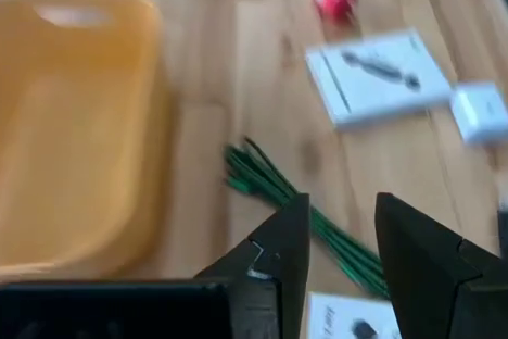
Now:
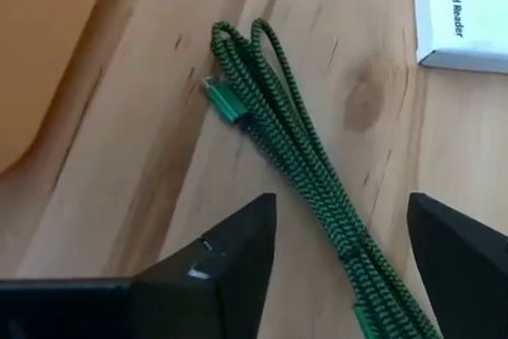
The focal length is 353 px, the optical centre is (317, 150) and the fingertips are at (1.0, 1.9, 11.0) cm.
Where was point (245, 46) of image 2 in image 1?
[243, 154]
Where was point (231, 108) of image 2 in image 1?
[243, 185]
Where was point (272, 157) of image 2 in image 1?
[274, 203]
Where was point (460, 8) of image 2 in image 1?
[344, 95]
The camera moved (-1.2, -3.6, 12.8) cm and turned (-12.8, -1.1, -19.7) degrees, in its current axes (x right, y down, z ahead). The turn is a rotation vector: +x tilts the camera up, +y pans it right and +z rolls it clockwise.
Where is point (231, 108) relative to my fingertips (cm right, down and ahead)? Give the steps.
In image 1: (243, 185)
Lens distortion: small
Without the rotation = (243, 185) rotated by (12.8, 1.1, 19.7) degrees = (255, 81)
Disparity in y = 81 - 108 = -27 px
Pixels from centre = 81 - 150 = -69 px
Depth = (focal length * move down - pixels from centre * move ahead) / disparity = (353 * (-3.6) - (-69) * 12.8) / (-27) = (-1270.8 - (-883.2)) / (-27) = -387.6 / (-27) = 14.4 cm
Right of the camera = (x - centre x) * depth / focal length = (231 - 317) * 14.4 / 353 = -3.5 cm
Down from the camera = (y - centre y) * depth / focal length = (108 - 150) * 14.4 / 353 = -1.7 cm
Offset = (right, down, depth) - fingertips = (-3.5, -1.7, 14.4) - (1.0, 1.9, 11.0) = (-4.5, -3.6, 3.4) cm
Between the fingers? no
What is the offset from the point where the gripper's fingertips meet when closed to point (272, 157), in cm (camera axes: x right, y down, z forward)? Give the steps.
In image 1: (274, 203)
Lens distortion: small
Without the rotation = (274, 203) rotated by (12.8, 1.1, 19.7) degrees = (279, 109)
Disparity in y = 109 - 157 = -48 px
Pixels from centre = 109 - 150 = -41 px
Depth = (focal length * move down - pixels from centre * move ahead) / disparity = (353 * (-3.6) - (-41) * 12.8) / (-48) = (-1270.8 - (-524.8)) / (-48) = -746 / (-48) = 15.5 cm
Right of the camera = (x - centre x) * depth / focal length = (272 - 317) * 15.5 / 353 = -2.0 cm
Down from the camera = (y - centre y) * depth / focal length = (157 - 150) * 15.5 / 353 = 0.3 cm
Offset = (right, down, depth) - fingertips = (-2.0, 0.3, 15.5) - (1.0, 1.9, 11.0) = (-3.0, -1.6, 4.5) cm
Between the fingers? no
